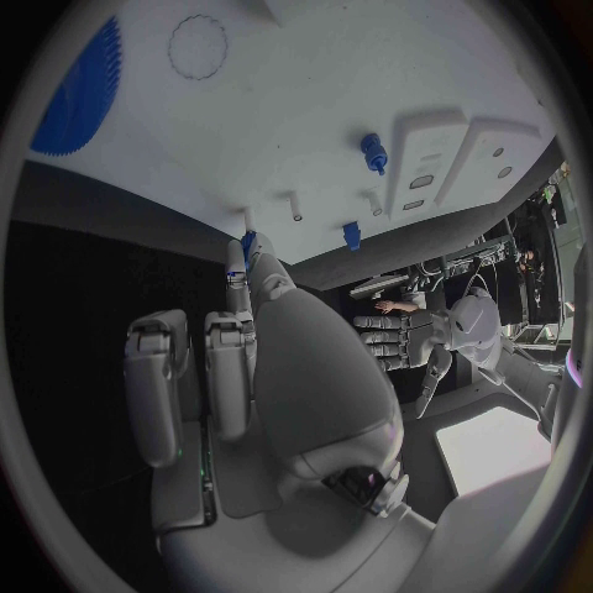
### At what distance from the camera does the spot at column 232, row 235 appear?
16.4 cm

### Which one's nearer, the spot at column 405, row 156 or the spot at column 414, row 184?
the spot at column 405, row 156

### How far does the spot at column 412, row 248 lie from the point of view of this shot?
33.2 cm

